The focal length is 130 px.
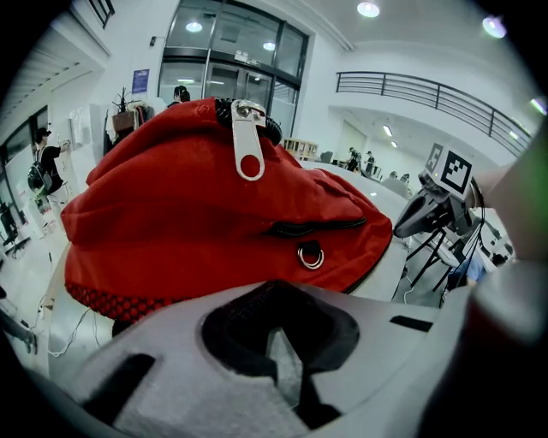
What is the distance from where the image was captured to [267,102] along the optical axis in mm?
2637

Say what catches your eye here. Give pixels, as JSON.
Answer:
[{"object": "small metal ring", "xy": [309, 254]}]

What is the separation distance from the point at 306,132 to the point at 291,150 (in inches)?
65.86

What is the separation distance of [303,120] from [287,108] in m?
0.586

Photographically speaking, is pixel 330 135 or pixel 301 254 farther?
pixel 330 135

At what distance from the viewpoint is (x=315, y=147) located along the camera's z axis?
249.5 centimetres

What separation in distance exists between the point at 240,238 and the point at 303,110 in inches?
167.37

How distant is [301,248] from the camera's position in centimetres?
12.7

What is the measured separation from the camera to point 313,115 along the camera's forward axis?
10.436 feet

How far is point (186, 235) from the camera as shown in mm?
112

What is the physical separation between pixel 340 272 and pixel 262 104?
3861 millimetres

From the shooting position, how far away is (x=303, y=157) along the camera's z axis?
2.501 meters

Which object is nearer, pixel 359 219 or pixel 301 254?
pixel 301 254

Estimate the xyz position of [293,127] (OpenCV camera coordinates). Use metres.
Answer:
(0.592, -2.769, 3.403)

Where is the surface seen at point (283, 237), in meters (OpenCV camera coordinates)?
(0.011, 0.020, 0.133)

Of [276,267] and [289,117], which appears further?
[289,117]

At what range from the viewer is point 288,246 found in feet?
0.423

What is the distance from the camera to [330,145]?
4260mm
